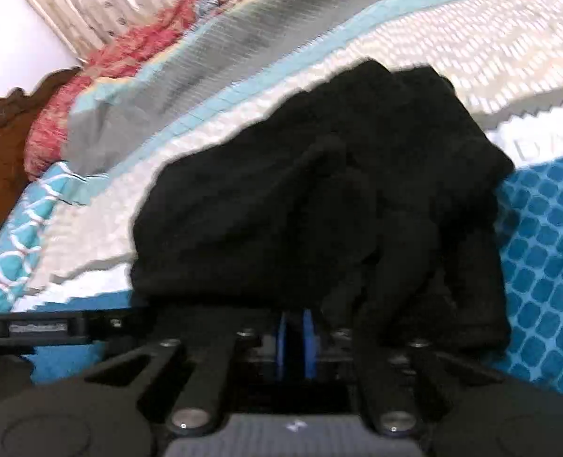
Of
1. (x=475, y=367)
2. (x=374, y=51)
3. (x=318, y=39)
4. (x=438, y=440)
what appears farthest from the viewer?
(x=318, y=39)

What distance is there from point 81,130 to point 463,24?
0.99 m

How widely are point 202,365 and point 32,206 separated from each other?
43.29 inches

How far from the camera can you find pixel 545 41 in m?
0.20

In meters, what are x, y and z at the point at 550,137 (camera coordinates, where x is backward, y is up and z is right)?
(-0.162, 0.058, 0.163)

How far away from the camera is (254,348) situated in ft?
0.32

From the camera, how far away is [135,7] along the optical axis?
1190mm

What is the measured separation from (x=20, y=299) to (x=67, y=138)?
1.641 feet

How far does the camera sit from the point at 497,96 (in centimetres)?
20.9

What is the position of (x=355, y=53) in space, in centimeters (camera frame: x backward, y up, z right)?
(-38.7, 21.7, 8.8)

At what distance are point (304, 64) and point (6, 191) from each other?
1132mm

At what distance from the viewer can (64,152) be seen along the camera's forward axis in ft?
2.98

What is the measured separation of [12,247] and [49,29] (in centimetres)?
126.3

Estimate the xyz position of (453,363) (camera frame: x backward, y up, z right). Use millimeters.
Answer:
(-75, -33, 42)

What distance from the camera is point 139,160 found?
0.72m

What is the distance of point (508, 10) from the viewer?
255mm

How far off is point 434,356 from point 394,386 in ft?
0.07

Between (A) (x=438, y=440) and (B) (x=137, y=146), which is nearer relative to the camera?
(A) (x=438, y=440)

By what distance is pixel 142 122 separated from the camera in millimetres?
807

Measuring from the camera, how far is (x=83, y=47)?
4.459 ft

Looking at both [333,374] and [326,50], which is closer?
[333,374]

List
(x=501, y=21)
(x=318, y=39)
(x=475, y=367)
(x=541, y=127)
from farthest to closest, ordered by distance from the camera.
1. (x=318, y=39)
2. (x=501, y=21)
3. (x=541, y=127)
4. (x=475, y=367)
